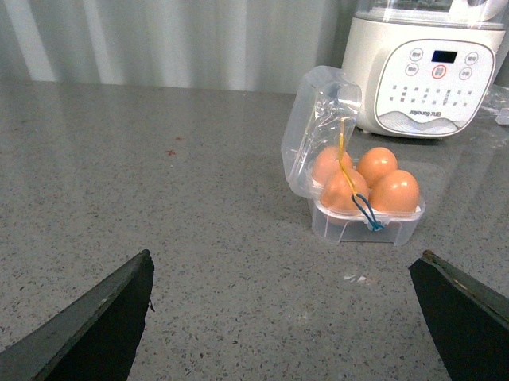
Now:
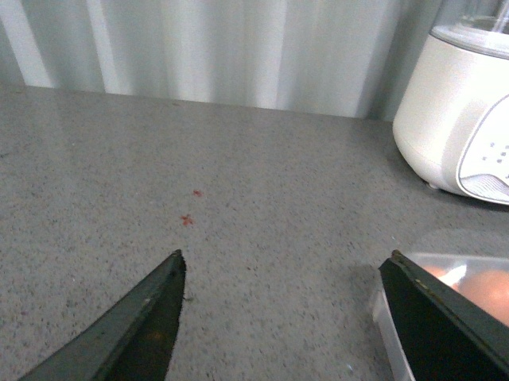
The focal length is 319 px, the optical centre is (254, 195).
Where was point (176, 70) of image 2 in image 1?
[160, 60]
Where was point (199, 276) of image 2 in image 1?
[178, 179]
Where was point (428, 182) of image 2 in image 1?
[361, 129]
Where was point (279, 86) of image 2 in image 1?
[247, 69]
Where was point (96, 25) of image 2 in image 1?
[92, 25]
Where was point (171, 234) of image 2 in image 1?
[158, 160]
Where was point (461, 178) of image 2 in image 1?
[378, 117]
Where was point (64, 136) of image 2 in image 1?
[69, 111]
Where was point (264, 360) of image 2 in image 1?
[221, 213]
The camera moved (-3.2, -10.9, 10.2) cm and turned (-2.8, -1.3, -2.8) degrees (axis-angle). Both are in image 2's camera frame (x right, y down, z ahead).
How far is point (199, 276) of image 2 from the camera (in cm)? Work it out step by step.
Match in image 1: (178, 179)
Lens distortion: small
Corrected for the turn = (178, 179) rotated by (2.8, 1.3, 2.8) degrees = (187, 160)
Parallax in y = 160 − 276 = -116 px
Pixels from centre = 160 − 195 = -35 px
Depth = (focal length × move down − pixels from centre × move ahead) ÷ parallax = (319 × (-10.9) − (-35) × 10.2) ÷ (-116) = (-3477.1 − (-357)) ÷ (-116) = -3120.1 ÷ (-116) = 26.9 cm
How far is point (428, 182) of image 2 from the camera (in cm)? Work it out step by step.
Match in image 1: (361, 129)
Lens distortion: small
Corrected for the turn = (361, 129) rotated by (2.8, 1.3, 2.8) degrees = (374, 118)
Parallax in y = 118 − 182 = -64 px
Pixels from centre = 118 − 195 = -77 px
Depth = (focal length × move down − pixels from centre × move ahead) ÷ parallax = (319 × (-10.9) − (-77) × 10.2) ÷ (-64) = (-3477.1 − (-785.4)) ÷ (-64) = -2691.7 ÷ (-64) = 42.1 cm
